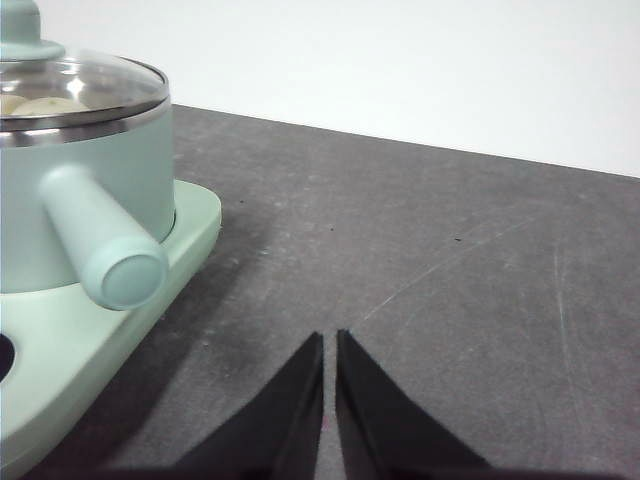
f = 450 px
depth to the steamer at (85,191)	20.6 centimeters
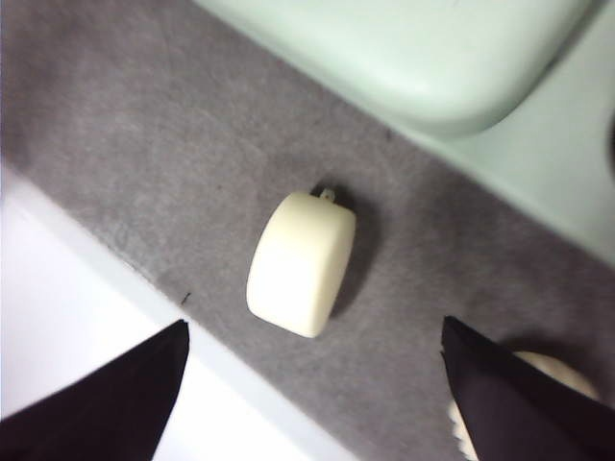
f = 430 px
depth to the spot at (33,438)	6.9 centimeters
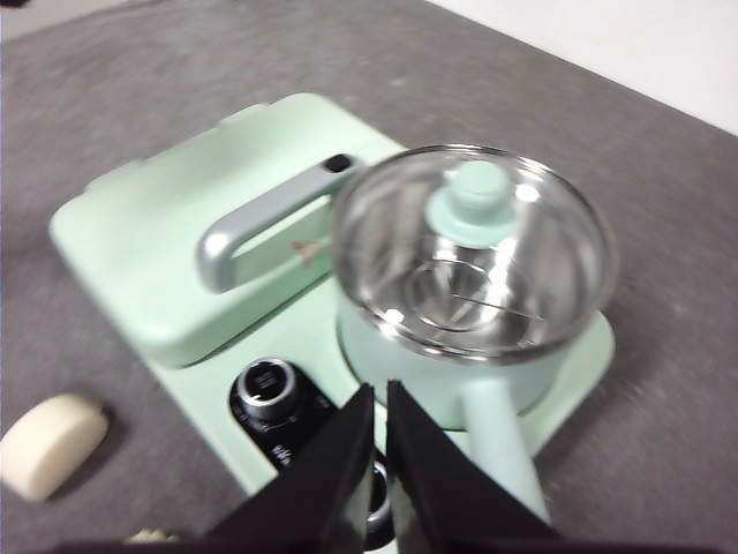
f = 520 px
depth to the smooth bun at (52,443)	32.4 centimeters
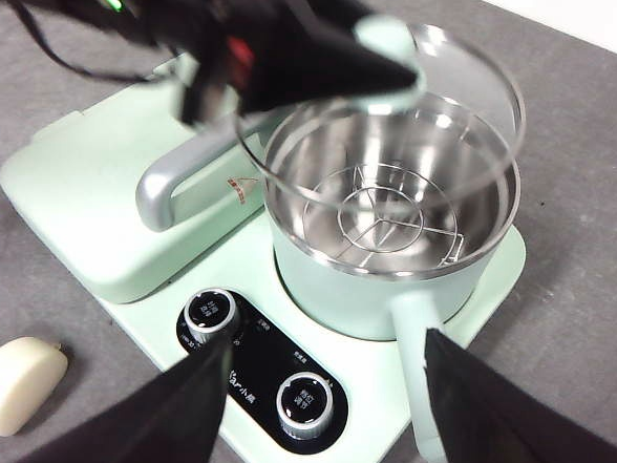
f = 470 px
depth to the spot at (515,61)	59.1 centimeters
